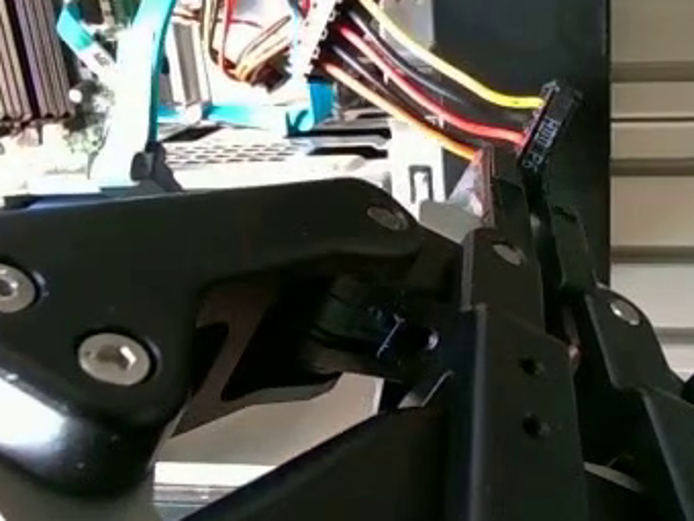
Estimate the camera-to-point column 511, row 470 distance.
Around 0.075m

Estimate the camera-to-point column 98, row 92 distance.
Around 0.370m

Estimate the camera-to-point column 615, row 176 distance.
Around 0.340m

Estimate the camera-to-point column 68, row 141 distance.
Around 0.380m

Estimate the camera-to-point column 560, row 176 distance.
Around 0.170m

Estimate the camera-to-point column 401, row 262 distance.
Around 0.114m

